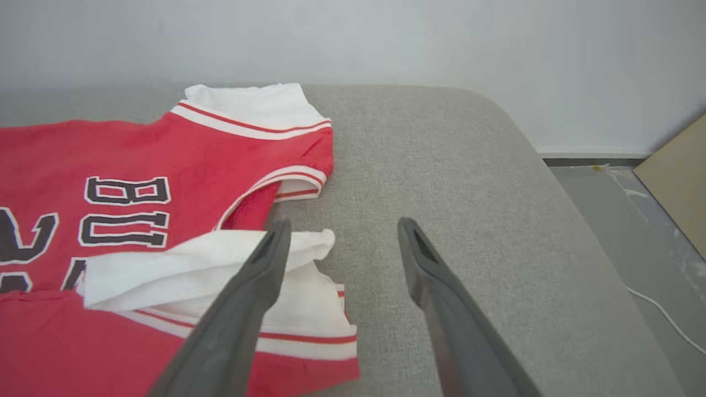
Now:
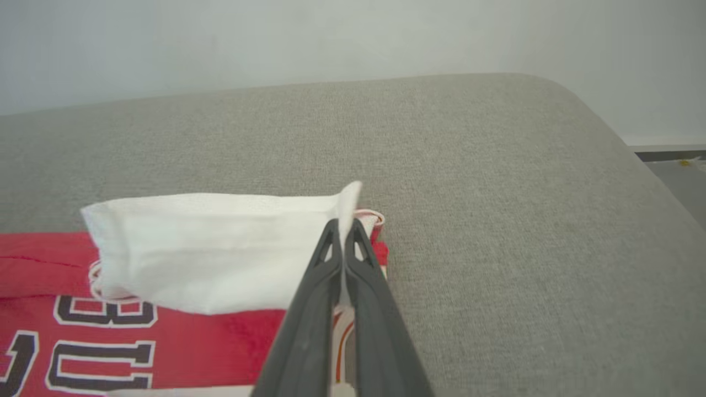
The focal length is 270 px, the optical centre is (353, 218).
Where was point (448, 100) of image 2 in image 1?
[395, 114]
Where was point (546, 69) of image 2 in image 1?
[487, 82]
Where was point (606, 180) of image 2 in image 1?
[520, 194]
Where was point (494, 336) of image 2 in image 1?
[421, 328]
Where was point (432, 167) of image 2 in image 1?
[378, 180]
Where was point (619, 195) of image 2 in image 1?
[529, 207]
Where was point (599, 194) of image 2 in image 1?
[513, 206]
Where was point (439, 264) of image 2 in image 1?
[380, 268]
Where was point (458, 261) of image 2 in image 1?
[396, 265]
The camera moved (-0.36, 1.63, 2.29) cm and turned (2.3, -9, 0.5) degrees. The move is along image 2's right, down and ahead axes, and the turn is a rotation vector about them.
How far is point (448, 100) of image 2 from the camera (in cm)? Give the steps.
In image 1: (395, 114)
Lens distortion: small
Without the rotation = (395, 114) rotated by (-2.3, 9, -0.5) degrees = (438, 122)
Parallax in y = 122 − 100 = 22 px
Pixels from centre = 122 − 218 = -96 px
Depth = (focal length × move down − pixels from centre × move ahead) / parallax = (270 × 1.63 − (-96) × 2.29) / 22 = (440.1 − (-219.84)) / 22 = 659.94 / 22 = 30.0 cm
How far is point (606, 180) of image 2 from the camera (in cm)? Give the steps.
In image 1: (520, 194)
Lens distortion: too large to triangulate
Depth ≈ 22.3 cm
